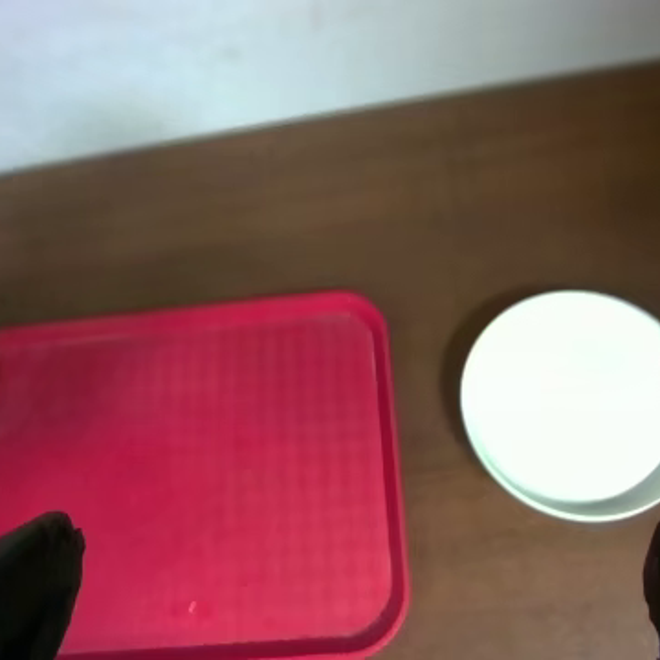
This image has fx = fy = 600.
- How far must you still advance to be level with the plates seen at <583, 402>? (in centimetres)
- Close to 35.2 cm.
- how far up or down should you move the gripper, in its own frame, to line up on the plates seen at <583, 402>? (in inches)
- Go 7.4 in down.
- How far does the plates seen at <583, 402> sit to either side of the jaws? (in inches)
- From here, 7.2 in to the right.
